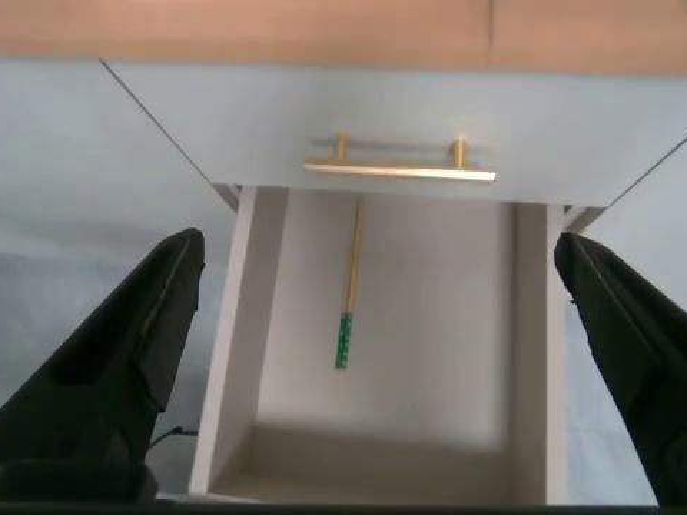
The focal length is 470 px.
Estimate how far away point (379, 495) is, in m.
0.58
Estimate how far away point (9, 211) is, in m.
0.67
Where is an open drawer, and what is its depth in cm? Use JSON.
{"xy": [450, 344], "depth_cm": 62.6}
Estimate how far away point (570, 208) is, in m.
0.50
